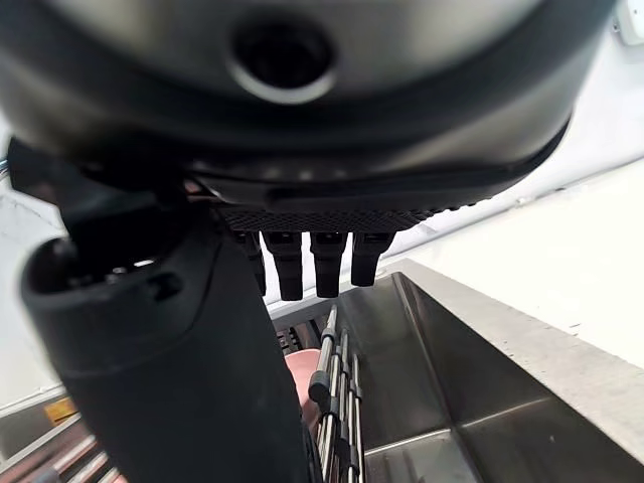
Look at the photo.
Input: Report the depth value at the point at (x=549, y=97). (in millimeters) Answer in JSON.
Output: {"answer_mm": 50}
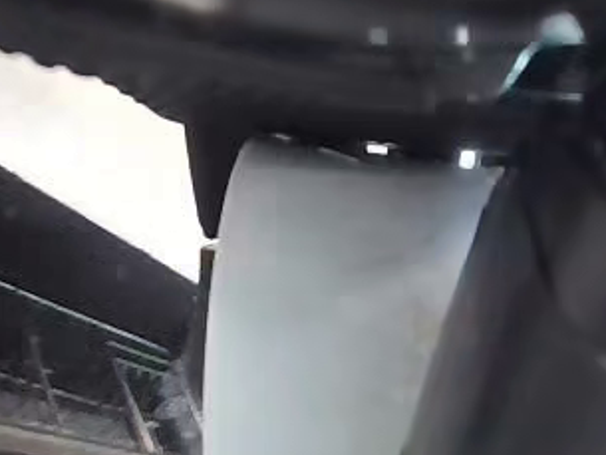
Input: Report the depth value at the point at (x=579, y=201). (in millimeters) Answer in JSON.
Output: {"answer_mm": 50}
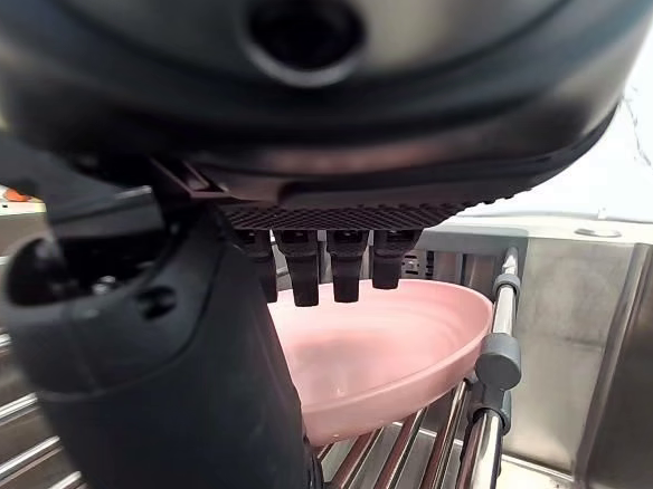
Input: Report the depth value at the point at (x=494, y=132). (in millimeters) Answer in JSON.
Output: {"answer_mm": 52}
